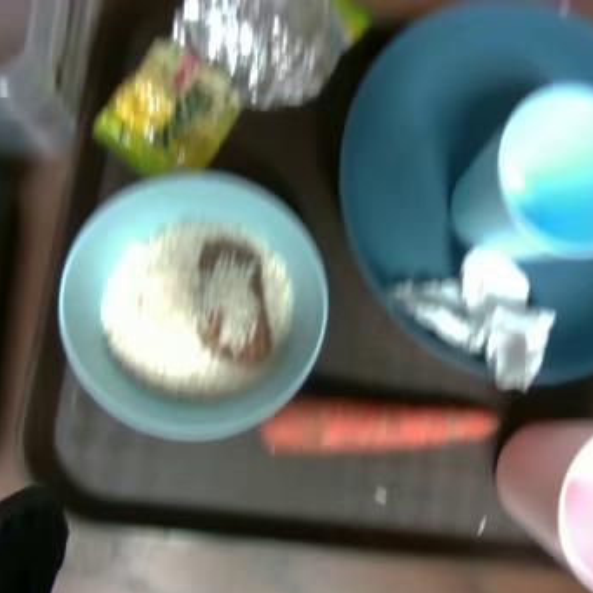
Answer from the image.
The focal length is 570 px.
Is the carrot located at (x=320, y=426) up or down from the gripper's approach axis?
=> Down
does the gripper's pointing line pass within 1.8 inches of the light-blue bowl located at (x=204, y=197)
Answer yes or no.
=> No
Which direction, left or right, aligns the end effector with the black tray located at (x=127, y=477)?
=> Left
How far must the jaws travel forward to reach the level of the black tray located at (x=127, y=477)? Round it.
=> Around 6 inches
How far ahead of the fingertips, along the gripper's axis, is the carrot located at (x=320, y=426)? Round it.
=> Around 6 inches
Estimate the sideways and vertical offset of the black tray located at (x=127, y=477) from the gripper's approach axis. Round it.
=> Left 4 inches, down 5 inches
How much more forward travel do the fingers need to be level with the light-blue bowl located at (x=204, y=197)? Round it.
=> Around 8 inches
